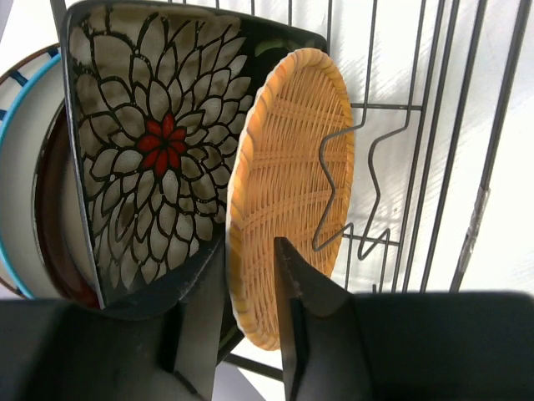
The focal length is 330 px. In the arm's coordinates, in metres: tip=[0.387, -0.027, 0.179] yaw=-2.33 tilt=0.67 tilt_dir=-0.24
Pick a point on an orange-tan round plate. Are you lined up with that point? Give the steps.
Orange-tan round plate: at (279, 188)
Going straight down, the gripper lands at: (251, 242)
Error right in the image ≈ 0.001 m
Error up in the image ≈ 0.016 m
Image right, in the arm's axes = (cos(yaw), sin(yaw)) = (cos(-2.33), sin(-2.33)) = (-0.688, -0.725)
Image up, in the arm's axes = (-sin(yaw), cos(yaw)) = (0.725, -0.688)
Move = error right × image right + error up × image up = 0.001 × (-0.688, -0.725) + 0.016 × (0.725, -0.688) = (0.011, -0.012) m
Goal = tip + move = (0.387, -0.027) + (0.011, -0.012) = (0.398, -0.039) m
Distance to move = √(0.011² + (-0.012)²) = 0.016 m
Lined up (within 0.02 m)? 0.016 < 0.02, so yes
